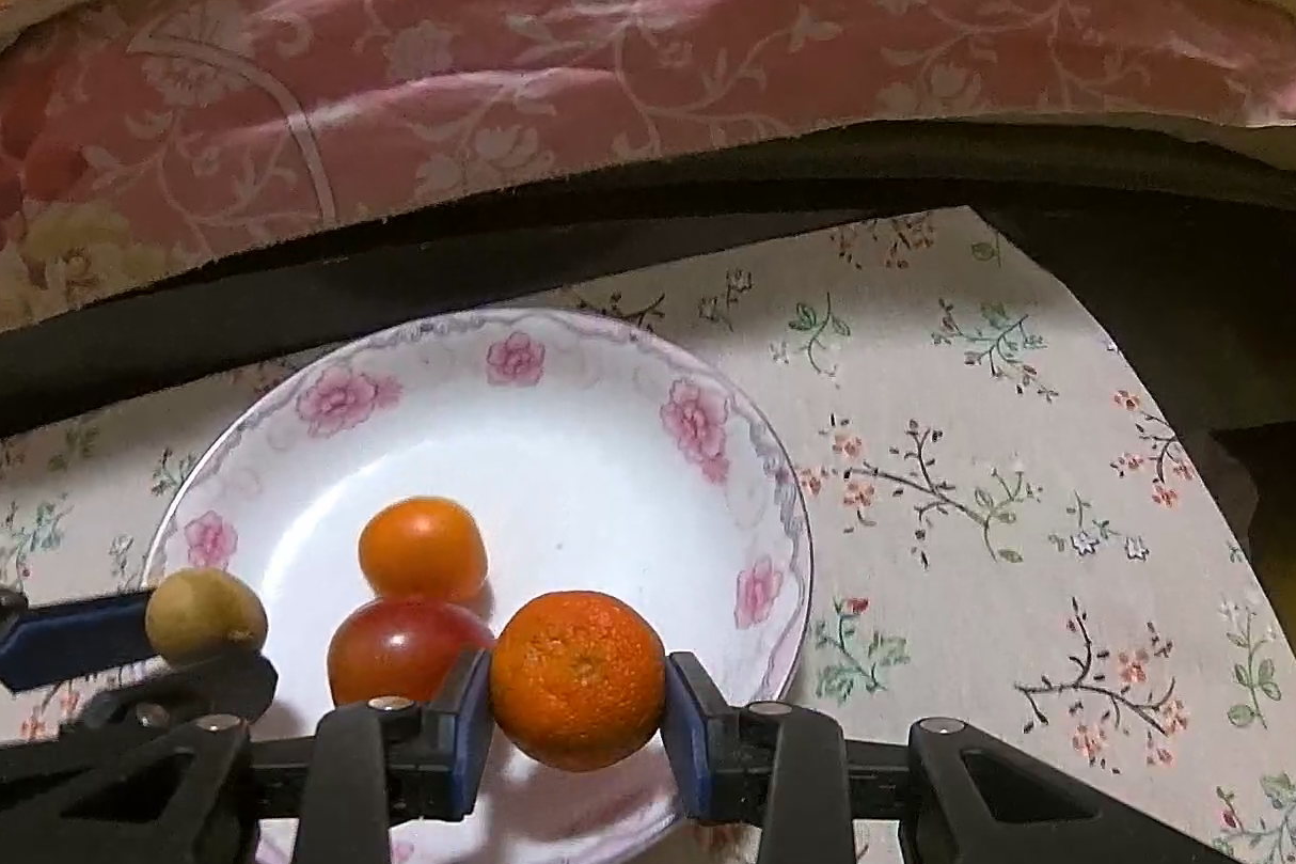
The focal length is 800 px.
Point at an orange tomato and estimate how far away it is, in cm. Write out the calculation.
Location: (422, 550)
Edges: (358, 542), (486, 554)
Size in pixels = sqrt((486 - 358)^2 + (554 - 542)^2) = 129 px
True size ≈ 3.4 cm
Depth = focal length * true size / size in pixels = 800 * 3.4 / 129 = 21.1 cm
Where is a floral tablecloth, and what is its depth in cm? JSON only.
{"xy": [991, 491], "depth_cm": 22.5}
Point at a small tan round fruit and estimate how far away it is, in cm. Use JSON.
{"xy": [206, 614], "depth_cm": 16.3}
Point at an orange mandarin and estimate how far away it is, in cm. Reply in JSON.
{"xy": [577, 680], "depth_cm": 12.8}
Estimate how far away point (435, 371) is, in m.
0.257
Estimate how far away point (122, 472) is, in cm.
27.8
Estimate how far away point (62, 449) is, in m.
0.289
